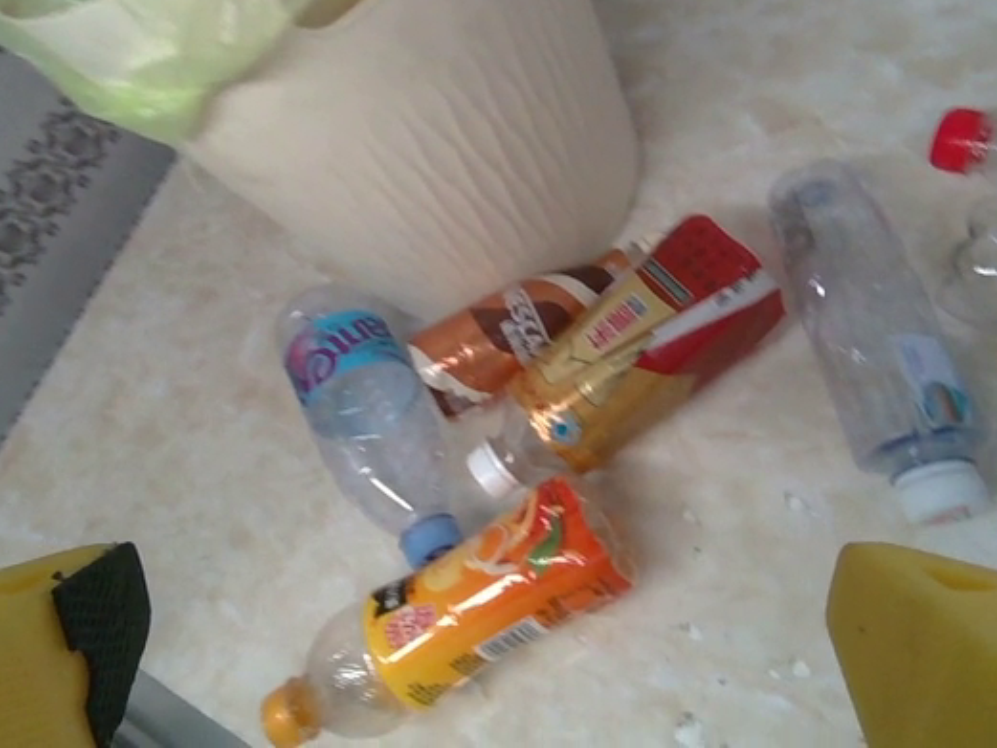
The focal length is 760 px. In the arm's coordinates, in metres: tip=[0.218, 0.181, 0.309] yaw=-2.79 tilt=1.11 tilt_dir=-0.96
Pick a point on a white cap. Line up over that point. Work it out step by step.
White cap: at (944, 490)
Where the gripper would land: (806, 734)
Error right in the image ≈ 0.077 m
Error up in the image ≈ 0.082 m
Image right, in the arm's axes = (cos(yaw), sin(yaw)) = (cos(-2.79), sin(-2.79)) = (-0.939, -0.344)
Image up, in the arm's axes = (-sin(yaw), cos(yaw)) = (0.344, -0.939)
Move = error right × image right + error up × image up = 0.077 × (-0.939, -0.344) + 0.082 × (0.344, -0.939) = (-0.044, -0.103) m
Target = tip + move = (0.218, 0.181) + (-0.044, -0.103) = (0.174, 0.078) m
Distance to move = √((-0.044)² + (-0.103)²) = 0.112 m
Already lined up (within 0.02 m)? 0.112 ≥ 0.02, so no
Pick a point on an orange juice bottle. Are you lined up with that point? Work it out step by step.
Orange juice bottle: at (548, 561)
Where the gripper would land: (806, 734)
Error right in the image ≈ -0.088 m
Error up in the image ≈ 0.068 m
Image right, in the arm's axes = (cos(yaw), sin(yaw)) = (cos(-2.79), sin(-2.79)) = (-0.939, -0.344)
Image up, in the arm's axes = (-sin(yaw), cos(yaw)) = (0.344, -0.939)
Move = error right × image right + error up × image up = -0.088 × (-0.939, -0.344) + 0.068 × (0.344, -0.939) = (0.106, -0.034) m
Target = tip + move = (0.218, 0.181) + (0.106, -0.034) = (0.324, 0.147) m
Distance to move = √(0.106² + (-0.034)²) = 0.111 m
Lined up (within 0.02 m)? 0.111 ≥ 0.02, so no
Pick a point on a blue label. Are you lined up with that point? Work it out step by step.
Blue label: at (343, 341)
Where the gripper would land: (806, 734)
Error right in the image ≈ -0.208 m
Error up in the image ≈ 0.211 m
Image right, in the arm's axes = (cos(yaw), sin(yaw)) = (cos(-2.79), sin(-2.79)) = (-0.939, -0.344)
Image up, in the arm's axes = (-sin(yaw), cos(yaw)) = (0.344, -0.939)
Move = error right × image right + error up × image up = -0.208 × (-0.939, -0.344) + 0.211 × (0.344, -0.939) = (0.268, -0.127) m
Target = tip + move = (0.218, 0.181) + (0.268, -0.127) = (0.486, 0.054) m
Distance to move = √(0.268² + (-0.127)²) = 0.297 m
Lined up (within 0.02 m)? 0.297 ≥ 0.02, so no
